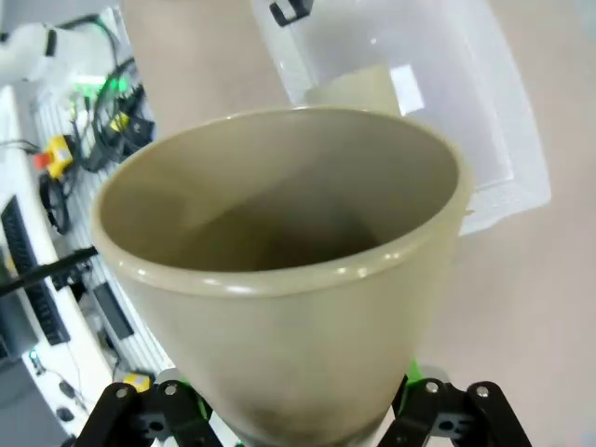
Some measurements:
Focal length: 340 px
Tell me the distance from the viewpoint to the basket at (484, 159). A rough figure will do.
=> 33 centimetres
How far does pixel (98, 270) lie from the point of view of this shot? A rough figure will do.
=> 73 centimetres
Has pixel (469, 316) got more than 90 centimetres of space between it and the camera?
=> nope
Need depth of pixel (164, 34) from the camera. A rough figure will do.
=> 40 centimetres
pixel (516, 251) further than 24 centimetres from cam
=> yep
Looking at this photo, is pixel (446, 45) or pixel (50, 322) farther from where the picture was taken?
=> pixel (50, 322)
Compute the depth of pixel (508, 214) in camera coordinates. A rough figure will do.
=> 33 centimetres
